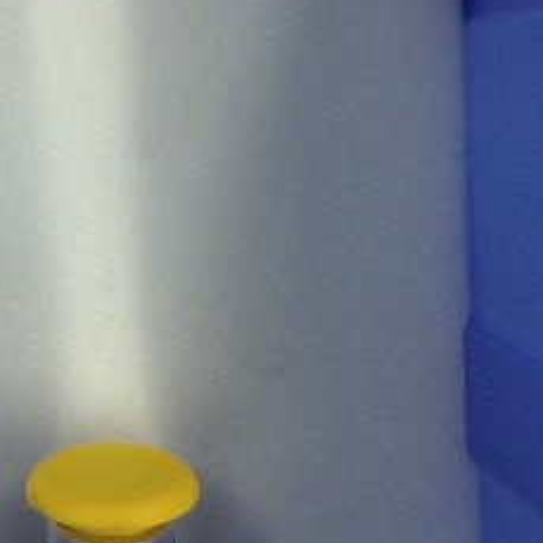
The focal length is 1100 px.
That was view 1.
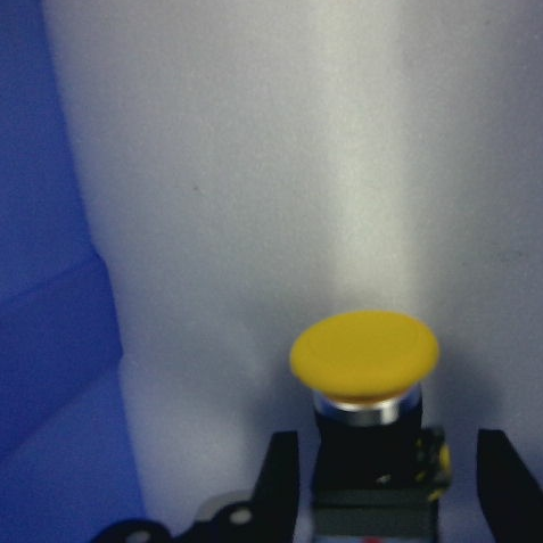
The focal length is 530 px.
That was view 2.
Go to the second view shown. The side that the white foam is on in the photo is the right.
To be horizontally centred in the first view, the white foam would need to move right.
